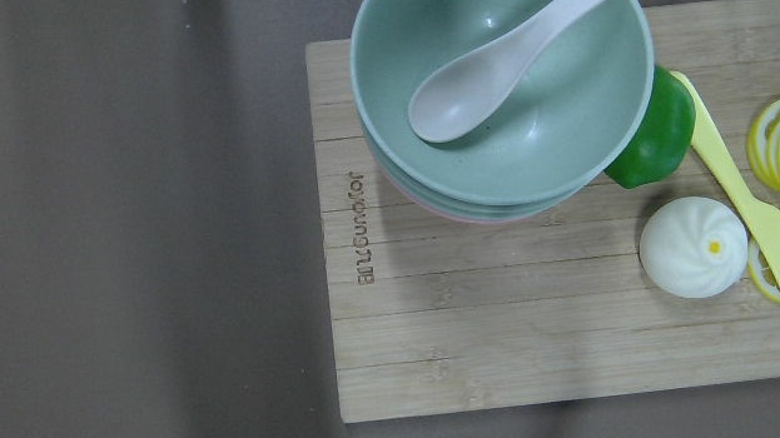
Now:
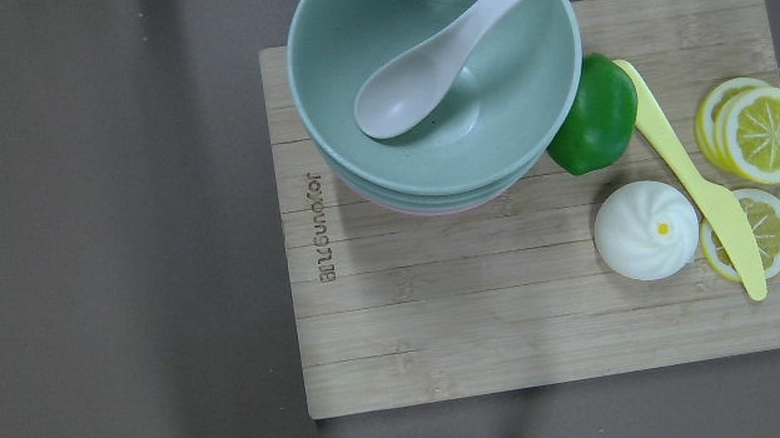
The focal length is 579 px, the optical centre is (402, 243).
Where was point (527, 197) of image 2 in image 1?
[573, 207]
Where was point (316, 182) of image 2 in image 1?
[358, 181]
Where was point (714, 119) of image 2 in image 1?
[767, 137]
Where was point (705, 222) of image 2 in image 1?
[753, 241]
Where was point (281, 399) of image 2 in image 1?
[312, 401]
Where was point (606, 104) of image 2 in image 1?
[665, 117]
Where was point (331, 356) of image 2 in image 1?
[365, 359]
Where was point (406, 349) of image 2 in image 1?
[442, 356]
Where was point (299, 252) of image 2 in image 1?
[338, 252]
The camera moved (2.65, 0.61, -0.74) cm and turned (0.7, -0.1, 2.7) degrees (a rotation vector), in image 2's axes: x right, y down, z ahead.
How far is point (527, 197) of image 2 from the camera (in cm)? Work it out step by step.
In image 1: (573, 207)
Lens distortion: small
Corrected for the turn = (573, 207) rotated by (-0.7, 0.1, -2.7) degrees = (572, 206)
Shift in x = 572 - 527 = 45 px
Pixels from centre = 572 - 402 = 170 px
Depth = (focal length · move right - pixels from centre · move ahead) / shift = (579 · 2.65 - 170 · (-0.74)) / 45 = (1534.35 - (-125.8)) / 45 = 1660.15 / 45 = 36.9 cm
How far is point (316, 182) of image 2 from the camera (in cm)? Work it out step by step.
In image 1: (358, 181)
Lens distortion: small
Corrected for the turn = (358, 181) rotated by (-0.7, 0.1, -2.7) degrees = (356, 190)
Shift in x = 356 - 316 = 40 px
Pixels from centre = 356 - 402 = -46 px
Depth = (focal length · move right - pixels from centre · move ahead) / shift = (579 · 2.65 - (-46) · (-0.74)) / 40 = (1534.35 - 34.04) / 40 = 1500.31 / 40 = 37.5 cm
